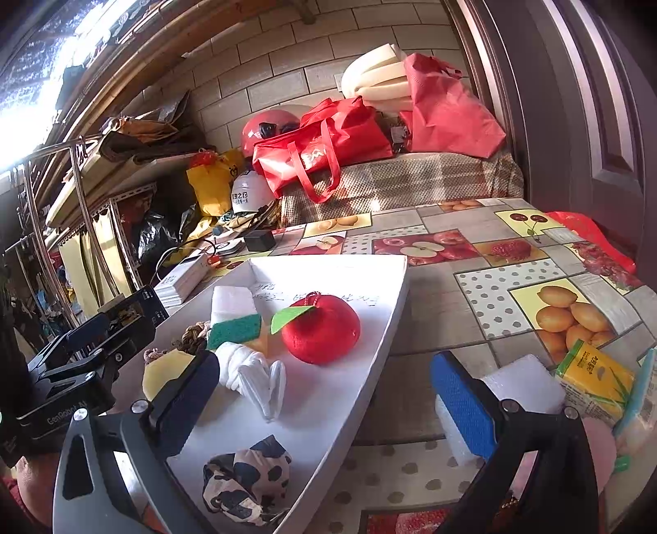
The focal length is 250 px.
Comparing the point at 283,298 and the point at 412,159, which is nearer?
the point at 283,298

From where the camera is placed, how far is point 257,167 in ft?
2.483

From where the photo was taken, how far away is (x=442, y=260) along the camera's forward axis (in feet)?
1.081

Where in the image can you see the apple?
(322,335)

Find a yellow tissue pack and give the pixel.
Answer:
[596, 378]

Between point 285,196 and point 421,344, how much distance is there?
2.144 feet

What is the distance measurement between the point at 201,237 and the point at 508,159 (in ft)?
3.552

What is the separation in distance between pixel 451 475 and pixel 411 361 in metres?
0.107

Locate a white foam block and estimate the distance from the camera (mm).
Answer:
(518, 390), 119 mm

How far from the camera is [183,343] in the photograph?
25.6 centimetres

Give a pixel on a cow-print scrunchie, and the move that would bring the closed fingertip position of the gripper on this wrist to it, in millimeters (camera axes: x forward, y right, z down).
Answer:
(246, 481), offset (-36, -41, 66)

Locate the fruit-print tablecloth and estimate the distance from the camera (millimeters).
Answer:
[485,288], 252 millimeters

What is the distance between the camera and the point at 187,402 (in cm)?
7.6

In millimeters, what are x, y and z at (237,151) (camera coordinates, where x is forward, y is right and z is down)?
(946, -376, -545)

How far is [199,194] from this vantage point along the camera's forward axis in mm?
863

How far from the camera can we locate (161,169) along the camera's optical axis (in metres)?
0.788

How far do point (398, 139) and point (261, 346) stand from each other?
79.7 cm

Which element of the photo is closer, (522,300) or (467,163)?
(522,300)

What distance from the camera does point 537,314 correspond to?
0.620 ft

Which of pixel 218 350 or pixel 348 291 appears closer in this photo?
pixel 218 350

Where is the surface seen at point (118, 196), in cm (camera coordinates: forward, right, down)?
(79.7, -91.2, -36.5)

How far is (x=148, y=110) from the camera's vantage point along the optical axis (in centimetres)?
94.2
